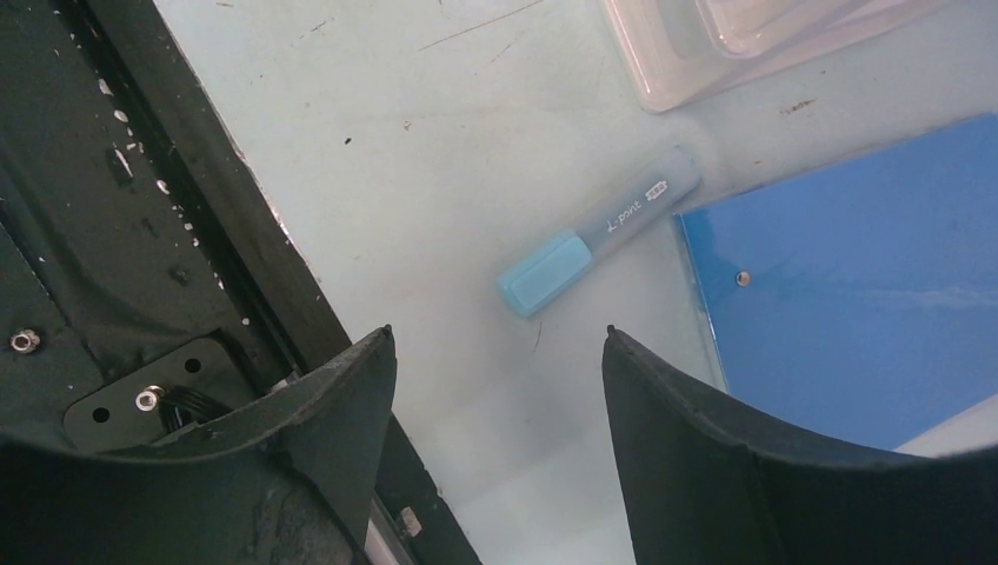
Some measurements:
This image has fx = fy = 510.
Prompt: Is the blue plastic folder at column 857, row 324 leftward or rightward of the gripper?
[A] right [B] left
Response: [A]

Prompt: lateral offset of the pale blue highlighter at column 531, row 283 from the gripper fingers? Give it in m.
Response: Right: 0.015 m

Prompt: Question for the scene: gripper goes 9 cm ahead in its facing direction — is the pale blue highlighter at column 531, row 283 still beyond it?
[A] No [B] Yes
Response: [A]

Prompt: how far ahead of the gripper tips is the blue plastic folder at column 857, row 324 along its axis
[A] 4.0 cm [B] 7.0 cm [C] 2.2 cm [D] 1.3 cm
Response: [B]

